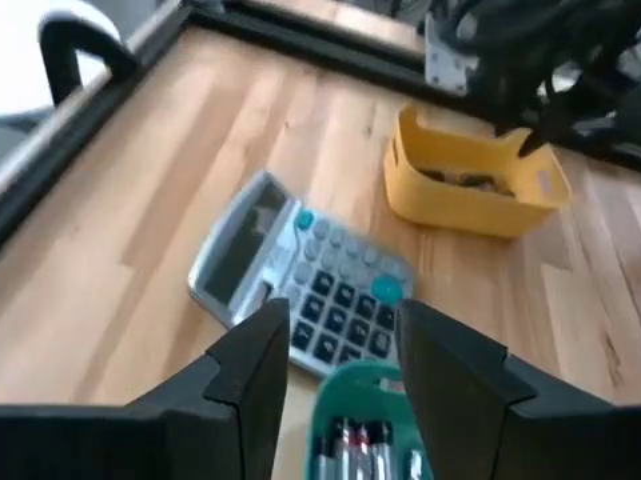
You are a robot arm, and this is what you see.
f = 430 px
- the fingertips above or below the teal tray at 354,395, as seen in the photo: above
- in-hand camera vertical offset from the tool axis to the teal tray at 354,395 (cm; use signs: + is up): -10.9
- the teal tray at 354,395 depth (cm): 24.5
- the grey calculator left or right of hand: left
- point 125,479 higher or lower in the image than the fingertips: lower
